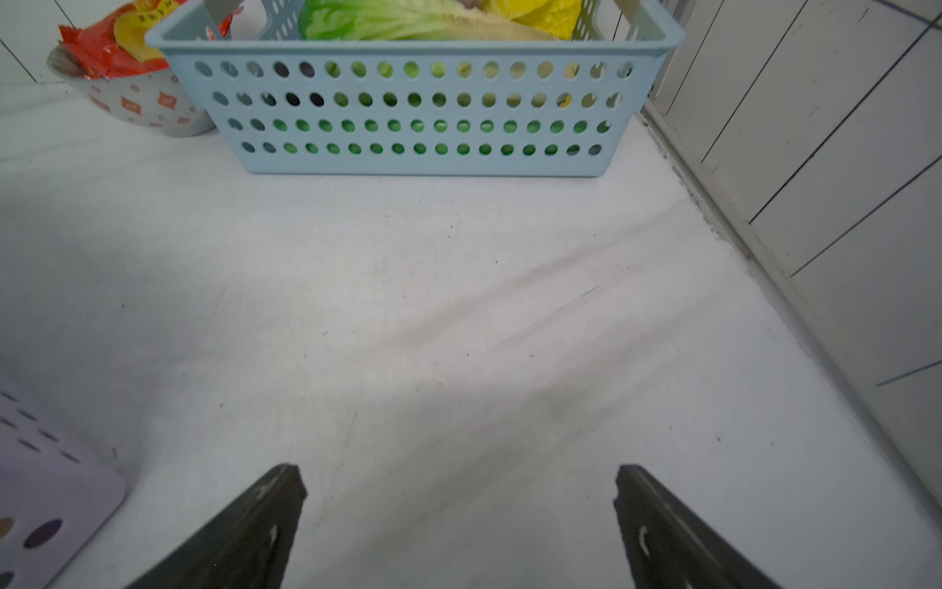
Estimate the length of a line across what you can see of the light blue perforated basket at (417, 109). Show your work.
Actual size ≈ 27.5 cm
Opposite edges: (182, 88), (650, 88)
Apparent size = 650 - 182 = 468 px
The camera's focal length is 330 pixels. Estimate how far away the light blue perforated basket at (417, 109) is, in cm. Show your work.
Distance = focal length * actual size / apparent size = 330 * 27.5 / 468 = 19.4 cm
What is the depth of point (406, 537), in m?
0.125
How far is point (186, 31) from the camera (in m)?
0.200
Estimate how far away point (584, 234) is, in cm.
21.1
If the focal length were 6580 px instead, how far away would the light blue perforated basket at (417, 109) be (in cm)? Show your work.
Distance = focal length * actual size / apparent size = 6580 * 27.5 / 468 = 386.6 cm
